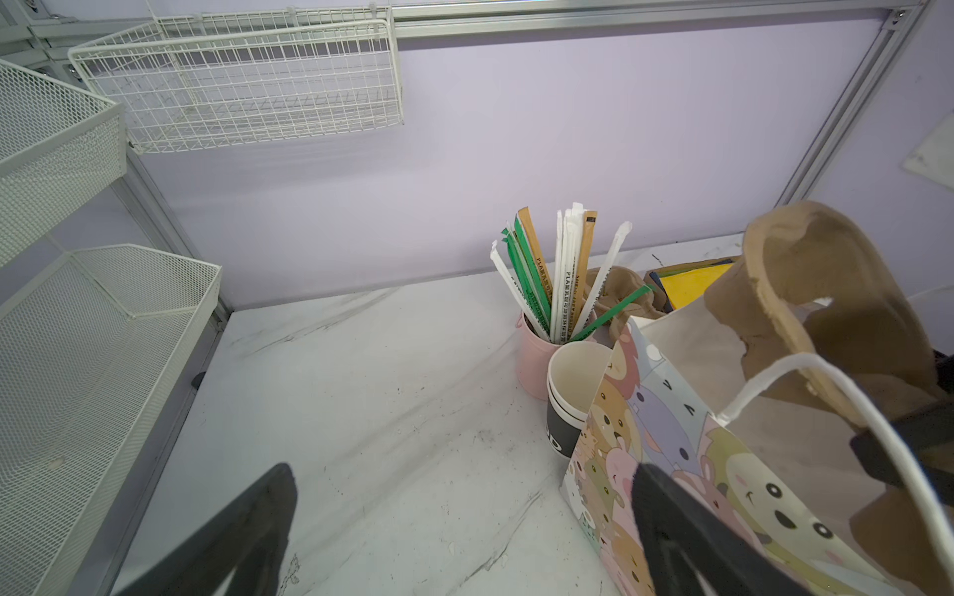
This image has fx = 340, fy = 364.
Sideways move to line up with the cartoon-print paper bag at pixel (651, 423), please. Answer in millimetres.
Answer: Maybe 111 mm right.
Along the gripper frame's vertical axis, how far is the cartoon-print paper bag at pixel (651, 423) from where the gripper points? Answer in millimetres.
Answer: It's 71 mm down in the gripper's frame.
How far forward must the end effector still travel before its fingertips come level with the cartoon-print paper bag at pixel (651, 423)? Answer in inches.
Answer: 3.4 in forward.
